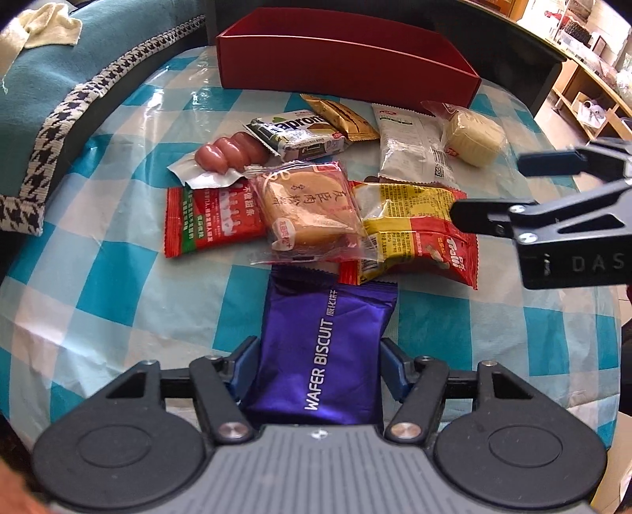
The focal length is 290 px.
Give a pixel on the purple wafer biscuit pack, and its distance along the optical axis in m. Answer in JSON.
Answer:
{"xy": [326, 352], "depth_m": 0.142}

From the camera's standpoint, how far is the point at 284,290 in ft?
0.532

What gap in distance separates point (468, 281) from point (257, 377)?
0.136 metres

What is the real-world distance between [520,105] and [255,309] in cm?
49.8

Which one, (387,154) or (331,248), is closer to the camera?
(331,248)

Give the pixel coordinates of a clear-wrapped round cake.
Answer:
[306,208]

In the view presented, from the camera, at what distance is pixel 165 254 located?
174 millimetres

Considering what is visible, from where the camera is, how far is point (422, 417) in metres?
0.065

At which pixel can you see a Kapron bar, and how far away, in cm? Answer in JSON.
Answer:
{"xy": [300, 134], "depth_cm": 21.0}

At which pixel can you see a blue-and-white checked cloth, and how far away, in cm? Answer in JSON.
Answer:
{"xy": [118, 276], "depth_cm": 16.8}

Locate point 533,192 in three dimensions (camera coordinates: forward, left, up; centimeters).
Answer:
(25.0, -23.7, 9.0)

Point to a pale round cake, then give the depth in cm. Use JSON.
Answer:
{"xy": [474, 137], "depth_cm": 21.9}

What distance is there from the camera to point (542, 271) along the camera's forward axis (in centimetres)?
7.7

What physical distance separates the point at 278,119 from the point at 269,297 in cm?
15.4

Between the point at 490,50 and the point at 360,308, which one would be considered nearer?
the point at 360,308

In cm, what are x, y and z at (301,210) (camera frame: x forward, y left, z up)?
(16.1, 0.9, 3.5)

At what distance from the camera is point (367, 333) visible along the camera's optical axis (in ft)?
0.479

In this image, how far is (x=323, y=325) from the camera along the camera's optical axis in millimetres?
149

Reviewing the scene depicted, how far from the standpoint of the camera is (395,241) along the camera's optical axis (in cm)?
17.0

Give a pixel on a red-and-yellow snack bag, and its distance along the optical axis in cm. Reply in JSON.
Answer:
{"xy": [414, 233], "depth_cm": 17.0}

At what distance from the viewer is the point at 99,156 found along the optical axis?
20.7cm

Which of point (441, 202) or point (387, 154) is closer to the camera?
point (441, 202)

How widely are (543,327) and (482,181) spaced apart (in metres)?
0.149
